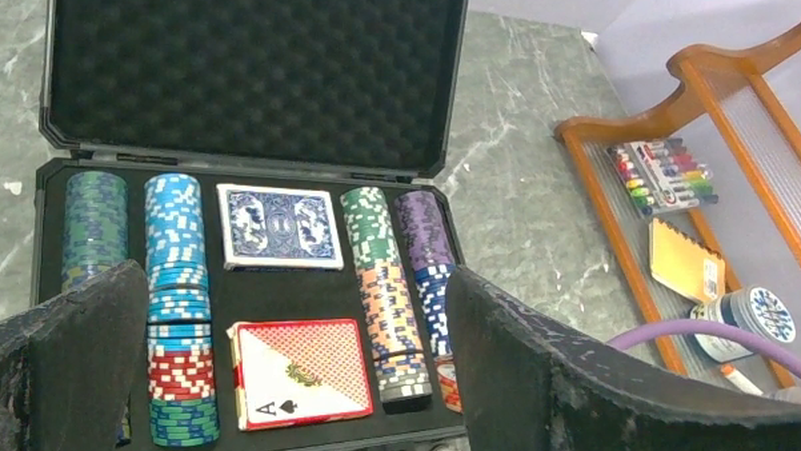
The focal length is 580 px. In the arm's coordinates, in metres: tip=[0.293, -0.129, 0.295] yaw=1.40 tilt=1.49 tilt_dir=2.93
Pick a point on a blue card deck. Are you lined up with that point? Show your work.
Blue card deck: at (279, 220)
Where the gripper would land if lowered vertically: (149, 445)
Gap right in the image ≈ 0.066 m
Gap up in the image ≈ 0.162 m
Image right, in the arm's axes = (cos(yaw), sin(yaw)) = (cos(1.40), sin(1.40)) = (0.170, 0.985)
Image up, in the arm's axes = (-sin(yaw), cos(yaw)) = (-0.985, 0.170)
Move = gap right * image right + gap up * image up = 0.066 * (0.170, 0.985) + 0.162 * (-0.985, 0.170) = (-0.148, 0.093) m
Goal = tip + move = (0.293, -0.129) + (-0.148, 0.093) = (0.145, -0.036) m
Distance to move = sqrt((-0.148)^2 + 0.093^2) = 0.175 m
Lined up (within 0.02 m)? 0.175 >= 0.02, so no
